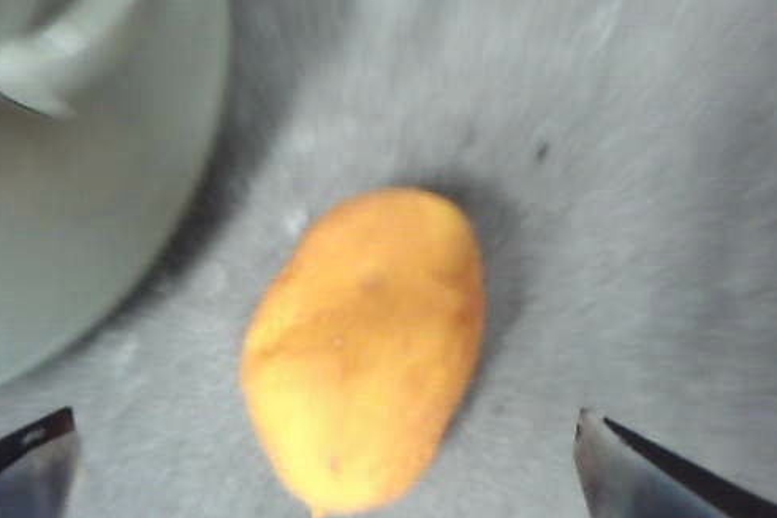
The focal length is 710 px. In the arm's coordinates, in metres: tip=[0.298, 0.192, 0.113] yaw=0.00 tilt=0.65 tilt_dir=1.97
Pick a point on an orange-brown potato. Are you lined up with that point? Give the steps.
Orange-brown potato: at (366, 331)
Spot straight below the gripper: (383, 433)
Gap right in the picture ~ -0.004 m
Gap up in the picture ~ 0.025 m
Picture right, in the arm's axes = (cos(yaw), sin(yaw)) = (cos(0.00), sin(0.00)) = (1.000, 0.000)
Picture up, in the arm's axes = (-sin(yaw), cos(yaw)) = (0.000, 1.000)
Move = gap right * picture right + gap up * picture up = -0.004 * (1.000, 0.000) + 0.025 * (0.000, 1.000) = (-0.004, 0.025) m
Goal = tip + move = (0.298, 0.192) + (-0.004, 0.025) = (0.294, 0.217) m
Length of the move = sqrt((-0.004)**2 + 0.025**2) = 0.025 m
Lined up (within 0.02 m)? 0.025 >= 0.02, so no
